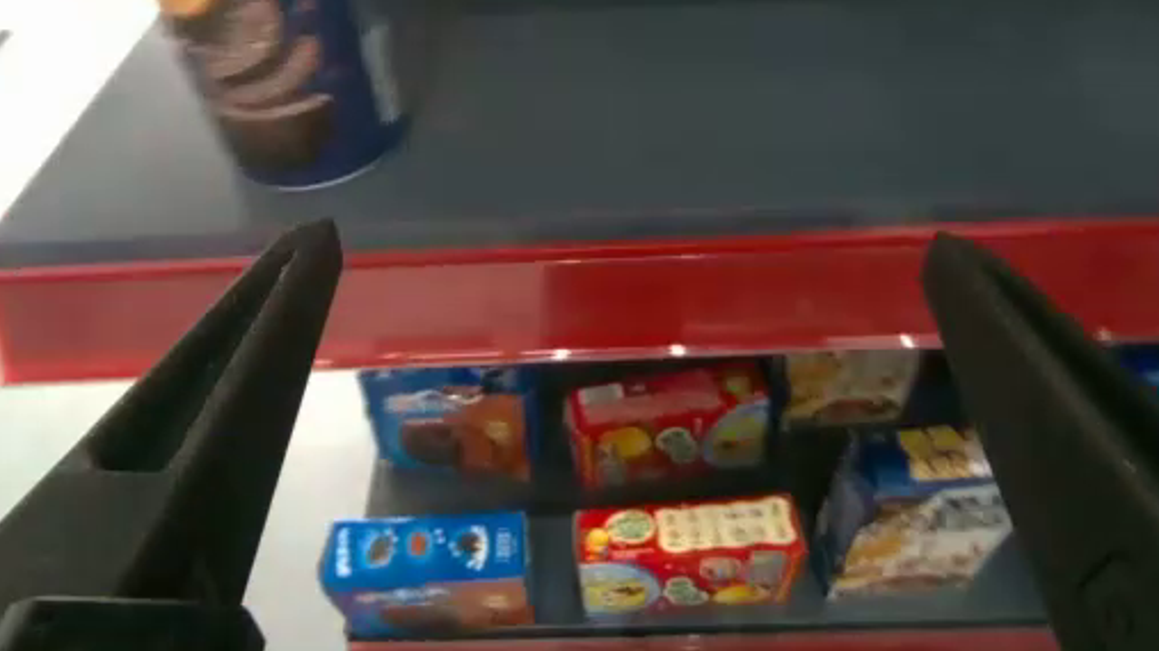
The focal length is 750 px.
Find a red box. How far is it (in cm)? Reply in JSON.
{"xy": [686, 556], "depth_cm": 47.1}
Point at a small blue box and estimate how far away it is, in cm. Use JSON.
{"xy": [421, 574], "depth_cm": 46.6}
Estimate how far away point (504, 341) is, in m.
0.24
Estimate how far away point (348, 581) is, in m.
0.47
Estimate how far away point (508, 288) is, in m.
0.23
